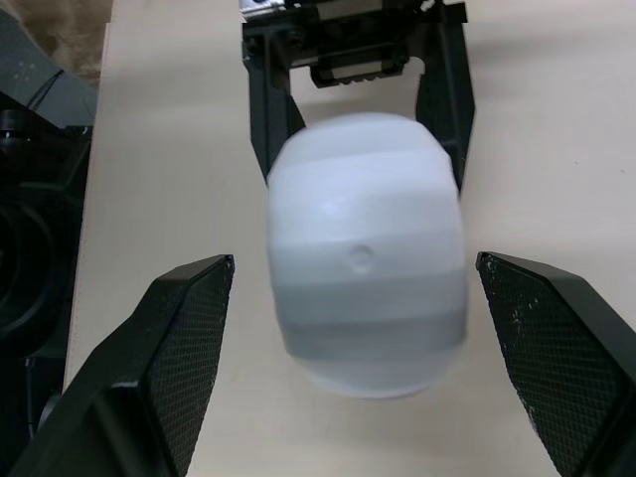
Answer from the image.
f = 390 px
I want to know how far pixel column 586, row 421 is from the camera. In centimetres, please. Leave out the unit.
6.3
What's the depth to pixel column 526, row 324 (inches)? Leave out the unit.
3.1
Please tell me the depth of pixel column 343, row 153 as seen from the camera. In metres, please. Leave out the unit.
0.093
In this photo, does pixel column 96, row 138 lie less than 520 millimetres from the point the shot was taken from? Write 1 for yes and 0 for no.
1
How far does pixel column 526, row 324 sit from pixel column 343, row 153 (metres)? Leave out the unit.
0.054
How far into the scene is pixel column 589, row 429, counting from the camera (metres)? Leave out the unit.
0.062
